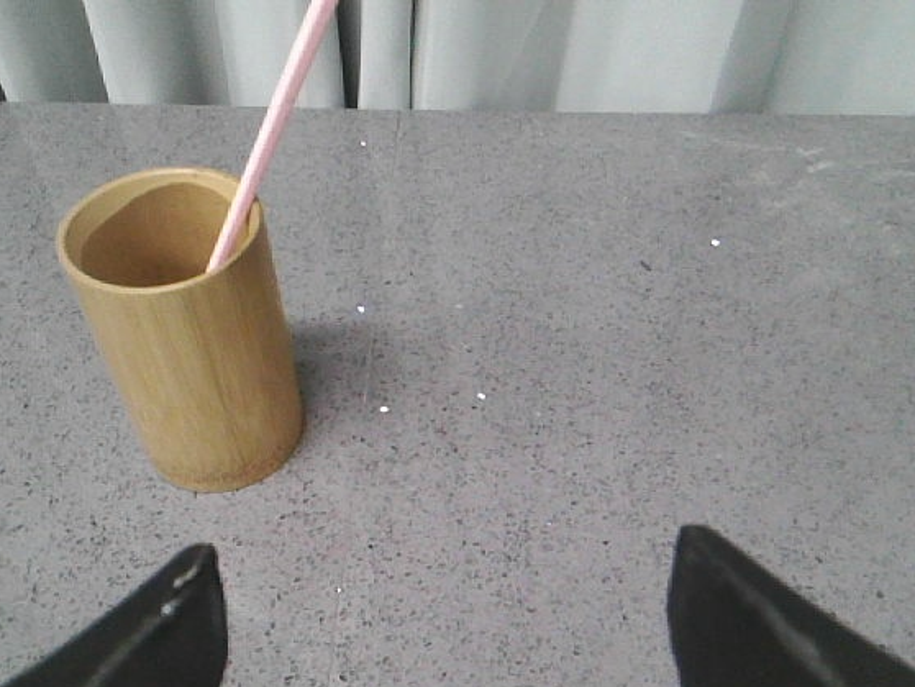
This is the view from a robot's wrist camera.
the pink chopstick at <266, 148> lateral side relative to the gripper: left
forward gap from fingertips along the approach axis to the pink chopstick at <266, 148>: 0.229 m
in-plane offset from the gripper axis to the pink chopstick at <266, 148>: left: 0.073 m, then up: 0.043 m
